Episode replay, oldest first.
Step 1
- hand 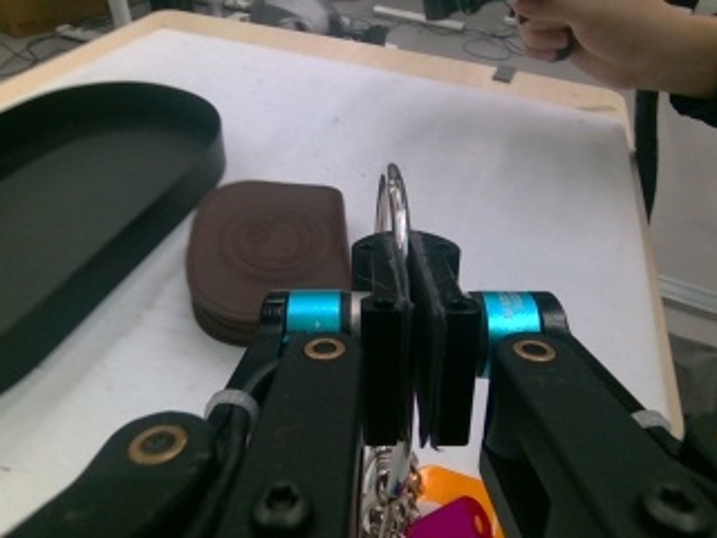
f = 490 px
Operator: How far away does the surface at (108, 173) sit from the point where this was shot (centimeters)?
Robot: 33.9
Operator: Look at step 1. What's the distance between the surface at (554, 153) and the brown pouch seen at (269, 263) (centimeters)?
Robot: 27.1
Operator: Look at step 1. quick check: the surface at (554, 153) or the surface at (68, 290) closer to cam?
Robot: surface at (68, 290)
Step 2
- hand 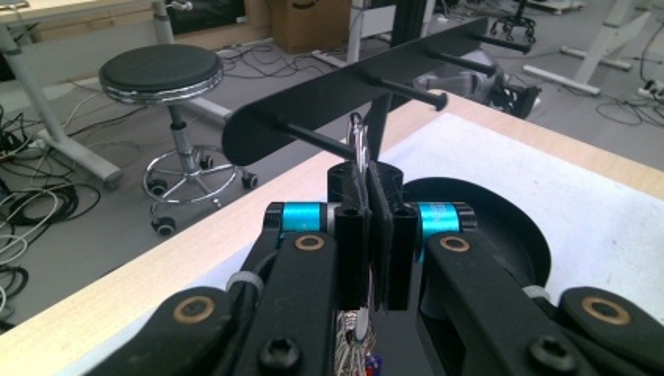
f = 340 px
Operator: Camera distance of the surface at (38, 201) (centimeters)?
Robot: 120.5
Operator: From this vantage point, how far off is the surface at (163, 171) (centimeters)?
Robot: 125.0
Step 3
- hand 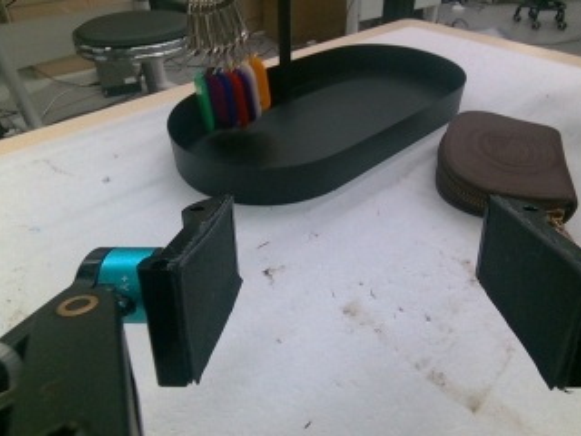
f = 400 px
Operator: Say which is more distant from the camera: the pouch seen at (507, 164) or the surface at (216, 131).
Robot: surface at (216, 131)
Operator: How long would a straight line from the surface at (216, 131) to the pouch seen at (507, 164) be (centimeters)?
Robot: 23.2
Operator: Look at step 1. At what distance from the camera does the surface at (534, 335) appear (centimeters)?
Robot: 7.7
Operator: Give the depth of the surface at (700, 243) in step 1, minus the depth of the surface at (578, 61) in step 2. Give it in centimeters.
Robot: -119.4
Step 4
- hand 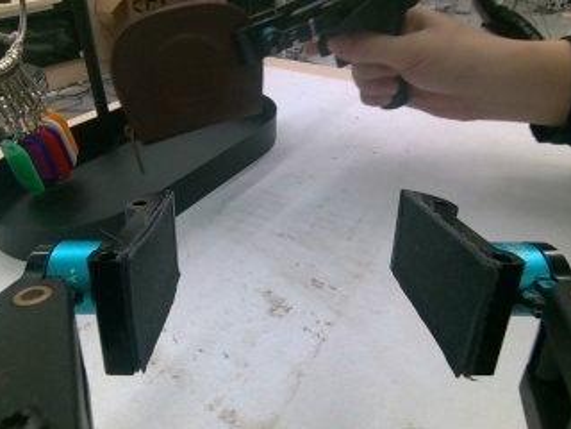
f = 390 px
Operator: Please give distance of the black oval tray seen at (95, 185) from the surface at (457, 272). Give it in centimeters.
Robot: 32.0
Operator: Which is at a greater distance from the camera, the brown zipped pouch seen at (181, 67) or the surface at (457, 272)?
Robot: brown zipped pouch seen at (181, 67)
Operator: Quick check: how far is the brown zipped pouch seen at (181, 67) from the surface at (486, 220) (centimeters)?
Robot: 25.1
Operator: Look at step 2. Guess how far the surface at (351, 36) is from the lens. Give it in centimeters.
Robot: 204.5
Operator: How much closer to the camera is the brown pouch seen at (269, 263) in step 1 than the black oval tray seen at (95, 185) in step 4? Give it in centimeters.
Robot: 8.3
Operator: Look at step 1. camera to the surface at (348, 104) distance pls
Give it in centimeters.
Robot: 43.6
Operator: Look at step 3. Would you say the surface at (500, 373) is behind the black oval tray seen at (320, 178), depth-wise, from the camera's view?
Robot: no
